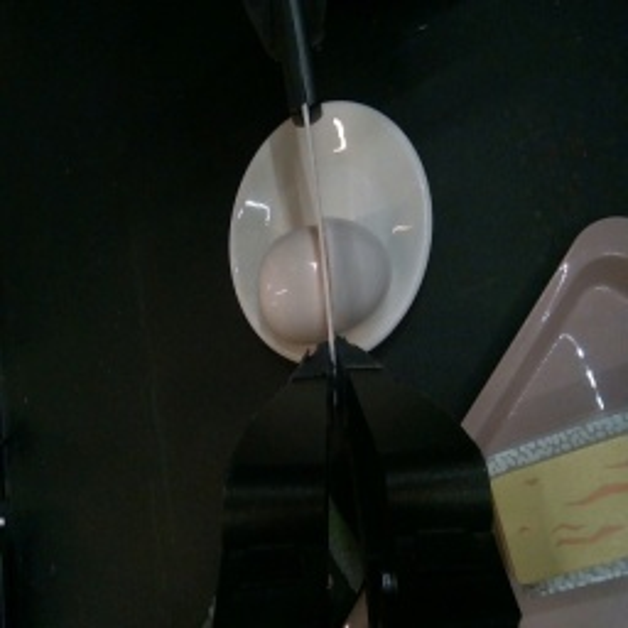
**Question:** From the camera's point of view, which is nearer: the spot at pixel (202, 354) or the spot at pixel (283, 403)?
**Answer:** spot at pixel (283, 403)

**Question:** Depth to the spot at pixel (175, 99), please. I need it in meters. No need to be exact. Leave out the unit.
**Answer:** 0.23

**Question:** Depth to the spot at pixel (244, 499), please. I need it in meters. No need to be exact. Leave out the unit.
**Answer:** 0.07

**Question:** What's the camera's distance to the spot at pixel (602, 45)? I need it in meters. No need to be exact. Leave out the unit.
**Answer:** 0.17

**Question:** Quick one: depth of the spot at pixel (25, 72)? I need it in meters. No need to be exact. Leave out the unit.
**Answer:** 0.27

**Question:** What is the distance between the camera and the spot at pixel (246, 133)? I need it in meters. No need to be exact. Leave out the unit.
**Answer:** 0.21

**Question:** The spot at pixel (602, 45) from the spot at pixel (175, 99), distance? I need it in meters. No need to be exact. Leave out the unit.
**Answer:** 0.22

